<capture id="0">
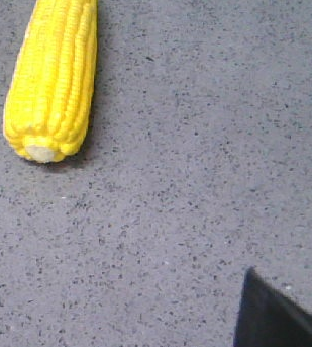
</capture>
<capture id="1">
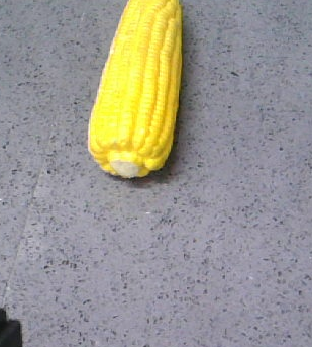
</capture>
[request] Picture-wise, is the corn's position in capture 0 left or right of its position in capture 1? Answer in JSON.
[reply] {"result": "left"}
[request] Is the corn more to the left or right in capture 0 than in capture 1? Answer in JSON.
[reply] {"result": "left"}
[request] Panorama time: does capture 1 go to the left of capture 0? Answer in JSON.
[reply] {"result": "yes"}
